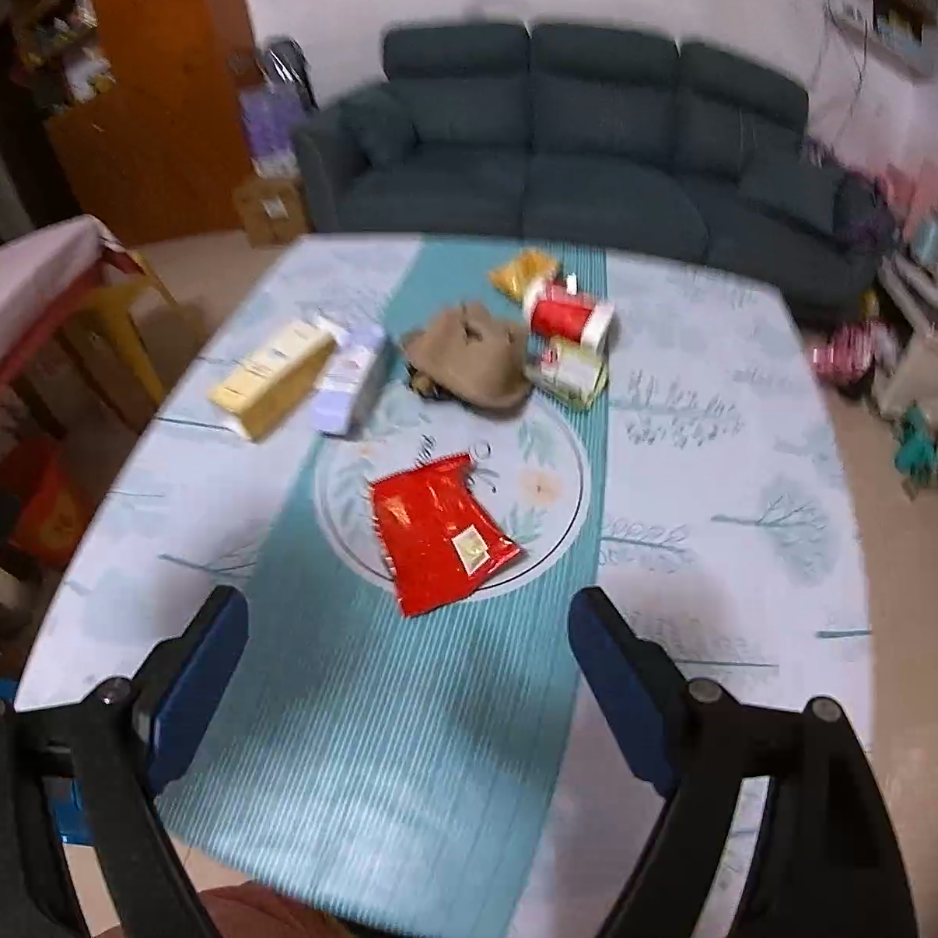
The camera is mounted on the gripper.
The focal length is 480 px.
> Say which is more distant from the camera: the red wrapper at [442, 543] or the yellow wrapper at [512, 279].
The yellow wrapper
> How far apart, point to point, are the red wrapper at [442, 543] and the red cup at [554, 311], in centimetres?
22.5 cm
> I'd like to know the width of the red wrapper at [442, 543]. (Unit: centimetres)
7.2 cm
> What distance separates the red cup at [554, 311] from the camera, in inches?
15.1 in
